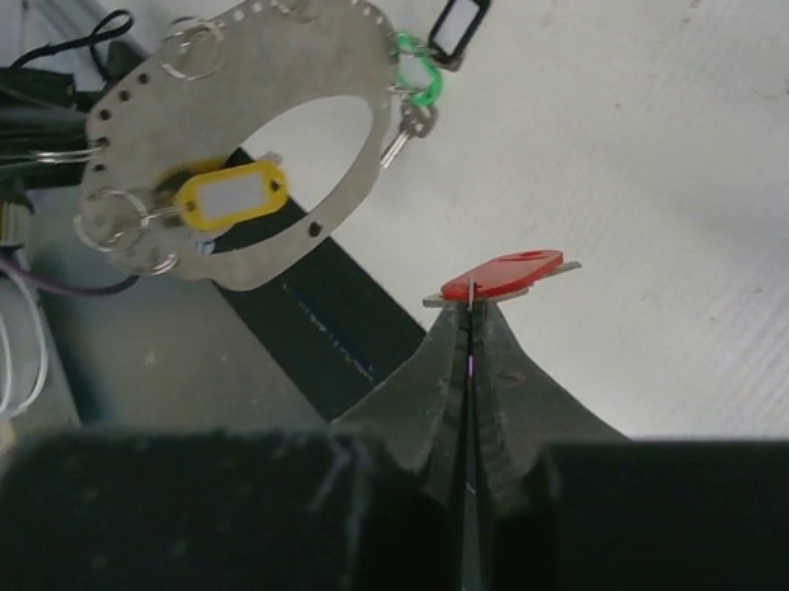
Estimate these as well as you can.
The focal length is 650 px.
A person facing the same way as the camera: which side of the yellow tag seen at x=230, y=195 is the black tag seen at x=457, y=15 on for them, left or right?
right

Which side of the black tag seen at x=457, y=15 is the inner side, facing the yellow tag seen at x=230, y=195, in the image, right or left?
left

